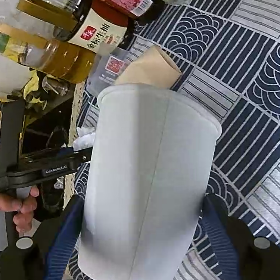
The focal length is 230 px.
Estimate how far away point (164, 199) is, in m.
0.097
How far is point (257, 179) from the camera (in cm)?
18.9
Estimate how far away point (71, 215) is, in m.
0.098
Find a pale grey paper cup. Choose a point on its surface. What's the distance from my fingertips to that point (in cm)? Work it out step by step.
Where the fingertips would meet: at (143, 204), depth ≈ 12.9 cm
Pale grey paper cup: at (148, 188), depth ≈ 9.6 cm
Ahead = object depth − fingertip depth = 9.6 − 12.9 = -3.3 cm
Right of the fingertips ≈ 0.2 cm
Down from the fingertips ≈ -1.7 cm
Distance = √(ahead² + right² + down²) = √((-3.3)² + 0.2² + (-1.7)²) = 3.7 cm
